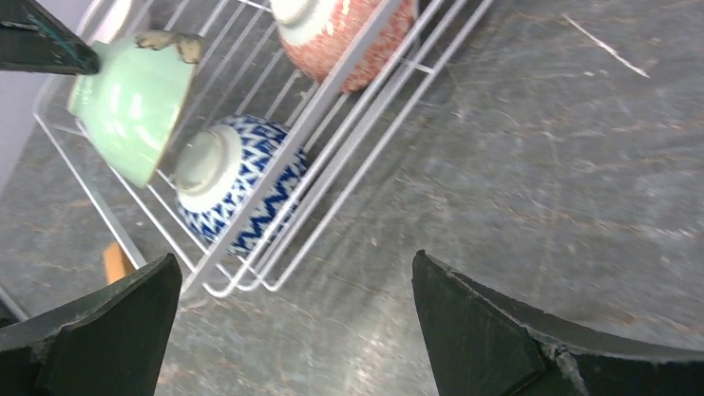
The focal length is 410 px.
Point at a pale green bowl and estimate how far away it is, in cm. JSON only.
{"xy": [128, 99], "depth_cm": 25.7}
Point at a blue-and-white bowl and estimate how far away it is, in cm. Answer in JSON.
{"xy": [224, 159], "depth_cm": 28.8}
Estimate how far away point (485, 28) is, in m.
0.30
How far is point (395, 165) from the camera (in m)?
0.30
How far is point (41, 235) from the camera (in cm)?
54.4
